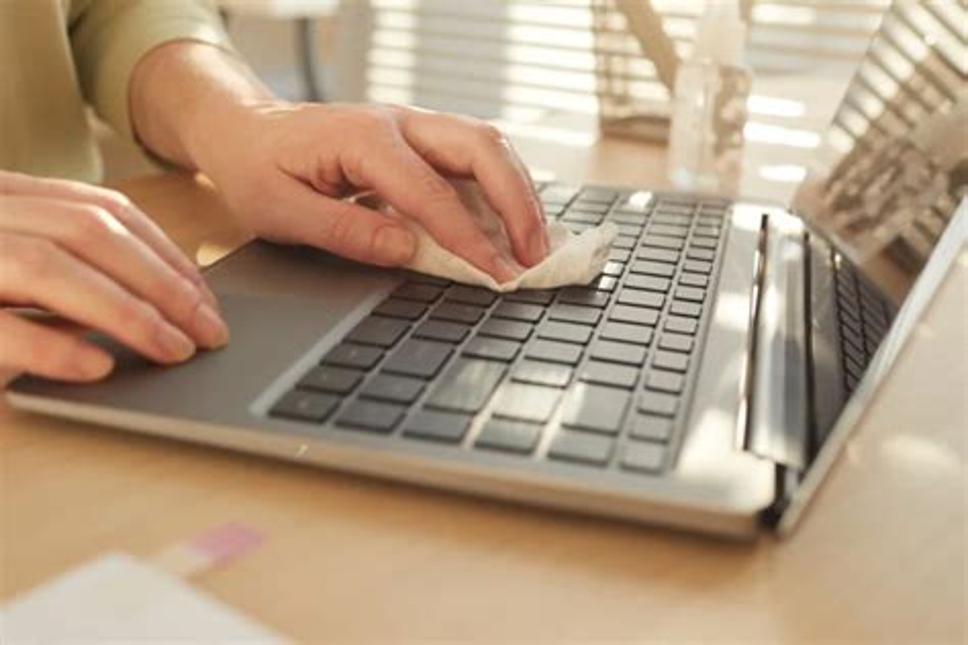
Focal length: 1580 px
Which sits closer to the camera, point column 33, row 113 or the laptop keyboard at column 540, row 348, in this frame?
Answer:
laptop keyboard at column 540, row 348
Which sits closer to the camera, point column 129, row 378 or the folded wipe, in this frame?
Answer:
point column 129, row 378
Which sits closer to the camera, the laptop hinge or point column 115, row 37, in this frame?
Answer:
laptop hinge
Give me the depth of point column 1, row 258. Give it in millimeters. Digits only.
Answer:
473
